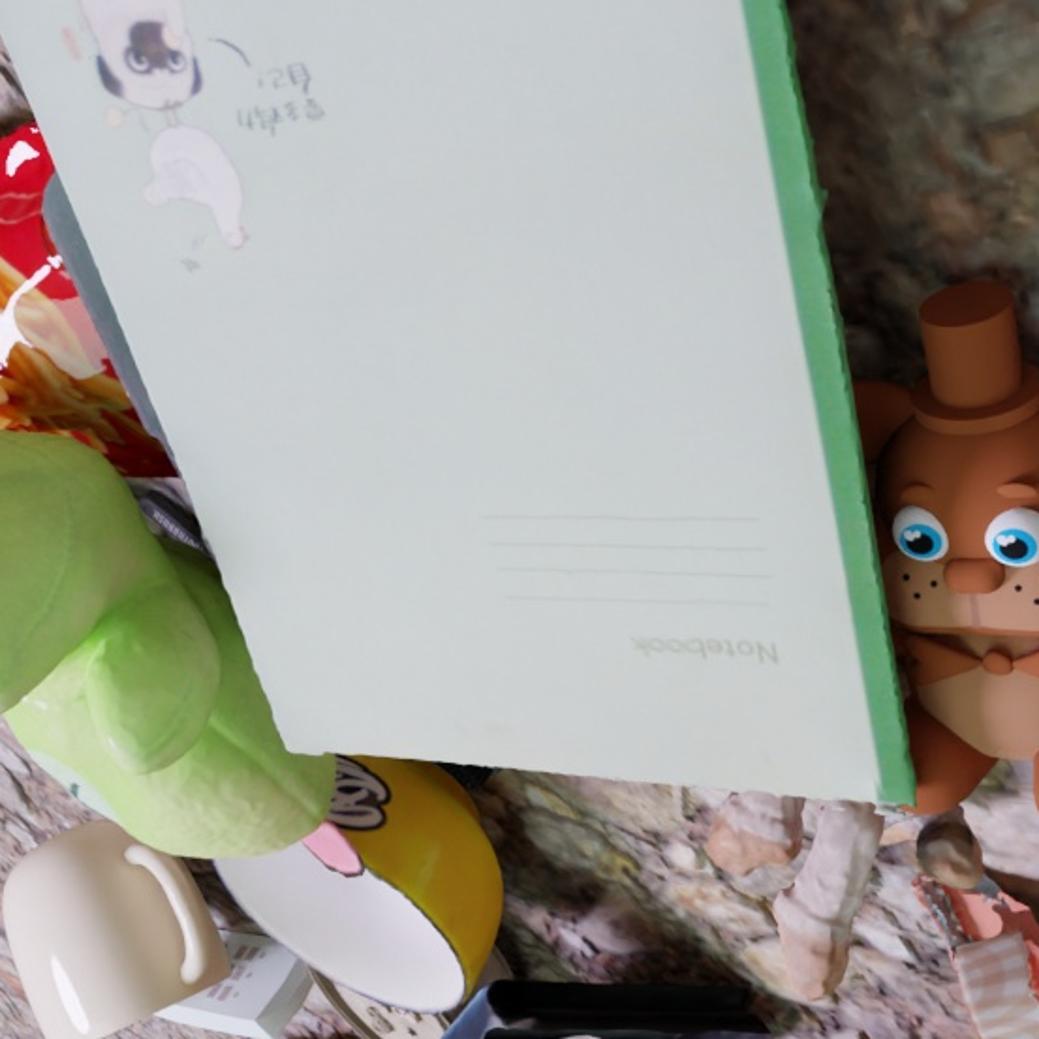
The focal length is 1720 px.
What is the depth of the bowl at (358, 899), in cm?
67.3
